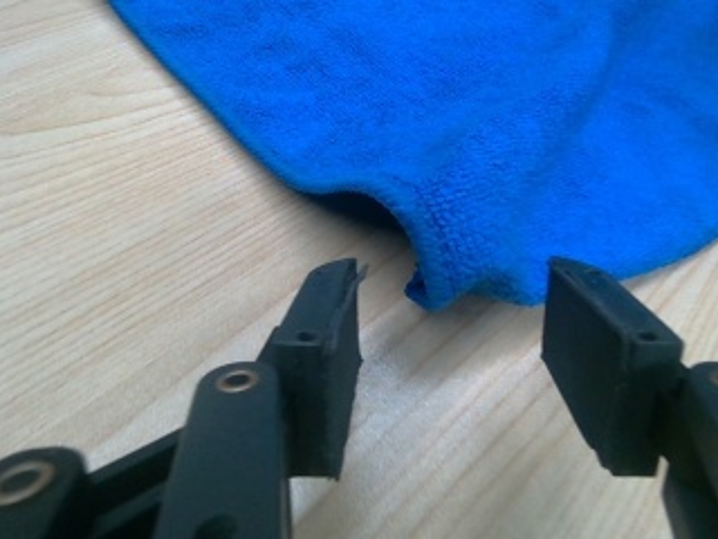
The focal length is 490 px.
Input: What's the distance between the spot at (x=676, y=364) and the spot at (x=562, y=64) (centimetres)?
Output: 14.8 centimetres
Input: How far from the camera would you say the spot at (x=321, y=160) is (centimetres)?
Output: 15.6 centimetres
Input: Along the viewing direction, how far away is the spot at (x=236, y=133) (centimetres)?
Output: 16.1 centimetres
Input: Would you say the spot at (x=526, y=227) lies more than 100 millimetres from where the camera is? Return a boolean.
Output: true
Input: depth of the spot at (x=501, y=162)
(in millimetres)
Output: 117 millimetres
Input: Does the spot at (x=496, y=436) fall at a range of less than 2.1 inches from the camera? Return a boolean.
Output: false
